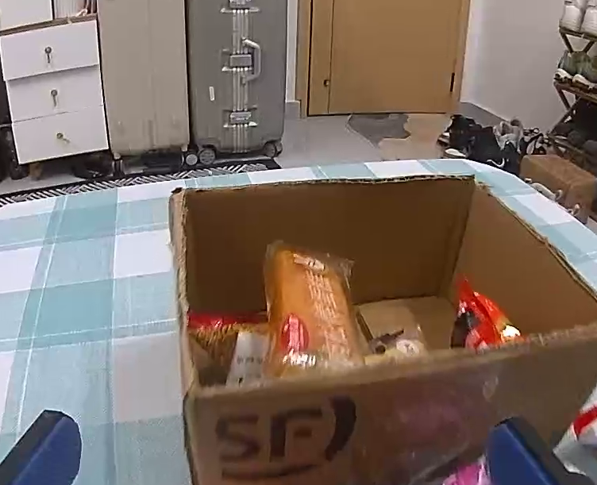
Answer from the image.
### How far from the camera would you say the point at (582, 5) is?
~55.8 in

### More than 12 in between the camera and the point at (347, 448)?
nope

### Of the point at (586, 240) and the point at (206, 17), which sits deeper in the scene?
the point at (206, 17)

